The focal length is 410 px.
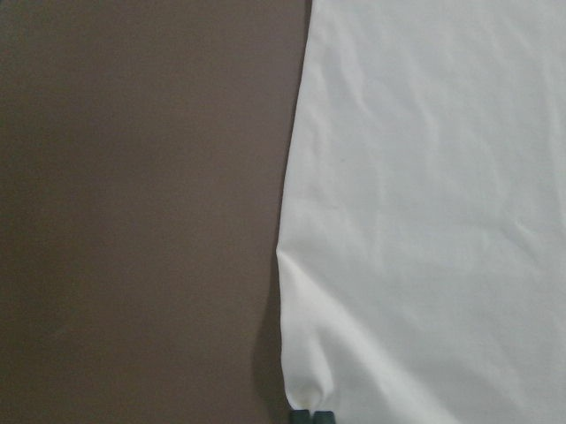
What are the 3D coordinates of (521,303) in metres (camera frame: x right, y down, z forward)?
(0.104, 0.039, 0.179)

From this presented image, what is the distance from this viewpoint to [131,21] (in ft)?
0.647

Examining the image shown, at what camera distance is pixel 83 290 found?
6.62 inches

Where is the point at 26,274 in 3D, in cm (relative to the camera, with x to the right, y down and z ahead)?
(-10.5, 2.5, 16.8)

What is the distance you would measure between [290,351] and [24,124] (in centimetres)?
15.2

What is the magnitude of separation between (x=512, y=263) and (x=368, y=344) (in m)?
0.075

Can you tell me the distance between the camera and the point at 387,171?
18.9cm

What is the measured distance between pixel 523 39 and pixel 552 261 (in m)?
0.115

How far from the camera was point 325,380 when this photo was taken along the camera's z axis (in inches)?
6.52

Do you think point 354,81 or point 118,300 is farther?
point 354,81

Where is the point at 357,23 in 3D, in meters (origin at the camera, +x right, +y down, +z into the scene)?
(0.037, -0.096, 0.205)

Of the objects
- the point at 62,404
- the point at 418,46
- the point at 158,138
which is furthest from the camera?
the point at 418,46

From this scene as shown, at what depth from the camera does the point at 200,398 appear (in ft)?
0.531

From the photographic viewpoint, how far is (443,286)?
0.586ft

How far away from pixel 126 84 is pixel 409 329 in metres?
0.166

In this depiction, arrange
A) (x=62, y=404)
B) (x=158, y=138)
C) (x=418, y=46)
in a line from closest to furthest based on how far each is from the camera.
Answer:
(x=62, y=404) → (x=158, y=138) → (x=418, y=46)

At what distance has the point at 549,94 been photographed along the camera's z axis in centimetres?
20.4

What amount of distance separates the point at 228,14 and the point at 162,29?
3.3 centimetres

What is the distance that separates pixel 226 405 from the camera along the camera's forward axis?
6.38 inches

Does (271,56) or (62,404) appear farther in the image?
(271,56)

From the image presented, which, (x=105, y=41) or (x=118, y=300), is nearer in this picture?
(x=118, y=300)

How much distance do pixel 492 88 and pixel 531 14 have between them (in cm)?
5.2

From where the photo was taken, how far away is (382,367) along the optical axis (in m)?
0.168
